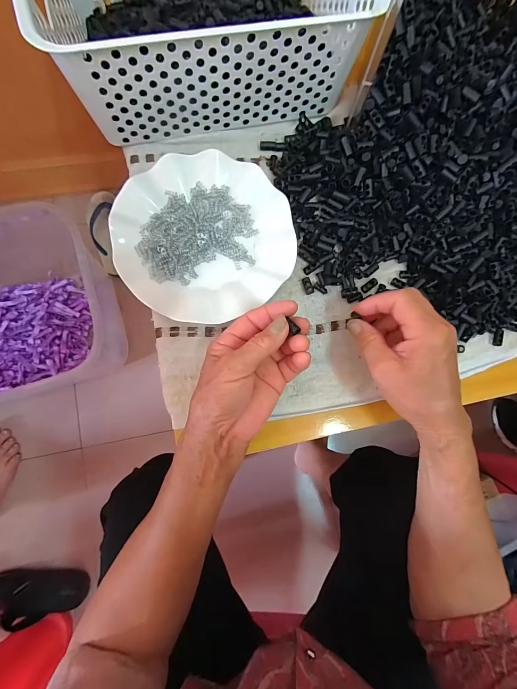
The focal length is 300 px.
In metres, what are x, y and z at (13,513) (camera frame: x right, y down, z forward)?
(-0.625, 0.432, 0.770)

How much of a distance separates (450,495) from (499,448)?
79.0 centimetres

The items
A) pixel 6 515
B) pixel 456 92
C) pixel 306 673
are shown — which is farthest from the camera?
pixel 6 515

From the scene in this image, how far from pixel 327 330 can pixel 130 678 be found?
0.337 m

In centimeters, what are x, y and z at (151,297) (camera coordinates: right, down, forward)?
(-10.7, -4.7, 30.4)

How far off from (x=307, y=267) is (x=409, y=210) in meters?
0.129

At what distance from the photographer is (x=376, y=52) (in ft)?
0.879

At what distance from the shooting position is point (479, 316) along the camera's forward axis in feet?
1.075

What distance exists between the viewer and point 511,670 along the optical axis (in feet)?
0.775

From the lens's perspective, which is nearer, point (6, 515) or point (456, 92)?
point (456, 92)

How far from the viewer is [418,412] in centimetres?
24.8

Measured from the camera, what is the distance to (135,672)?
236 mm

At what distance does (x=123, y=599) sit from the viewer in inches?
10.32

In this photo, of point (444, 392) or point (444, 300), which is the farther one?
point (444, 300)

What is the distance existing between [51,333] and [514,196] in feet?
2.930

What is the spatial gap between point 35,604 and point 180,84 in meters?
1.034

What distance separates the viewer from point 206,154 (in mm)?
328

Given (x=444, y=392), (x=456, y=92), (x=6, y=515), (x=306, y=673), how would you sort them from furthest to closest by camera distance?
1. (x=6, y=515)
2. (x=456, y=92)
3. (x=306, y=673)
4. (x=444, y=392)

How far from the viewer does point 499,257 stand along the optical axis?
1.035 ft

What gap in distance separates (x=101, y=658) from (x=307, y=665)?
0.577 feet

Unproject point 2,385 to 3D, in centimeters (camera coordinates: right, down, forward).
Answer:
(-60.7, 9.8, 71.6)

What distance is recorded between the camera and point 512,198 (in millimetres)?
320
